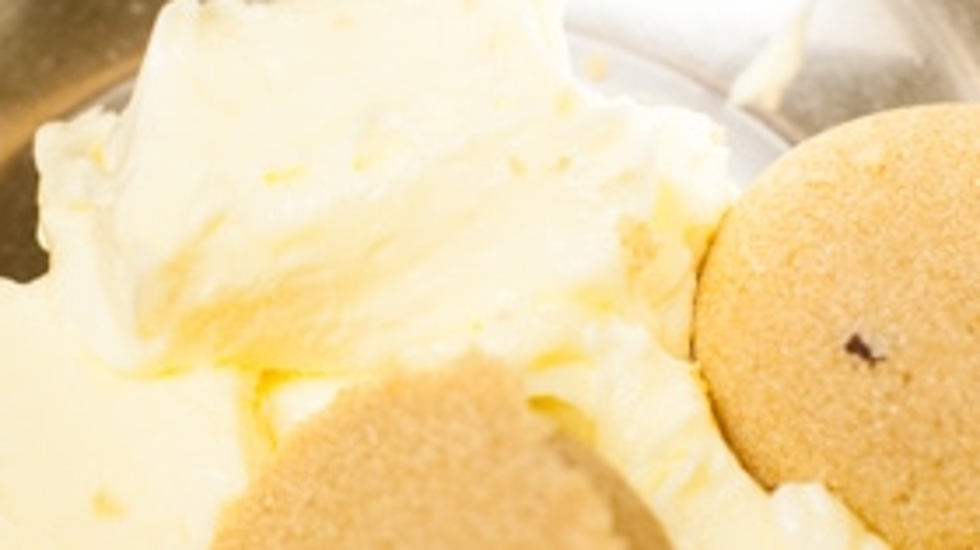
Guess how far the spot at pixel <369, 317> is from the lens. It's roughly 32.0 centimeters from the lens.
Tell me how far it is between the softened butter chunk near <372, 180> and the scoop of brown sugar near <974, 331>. About 6.3 centimeters apart.
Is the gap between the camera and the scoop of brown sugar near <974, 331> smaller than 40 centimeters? yes
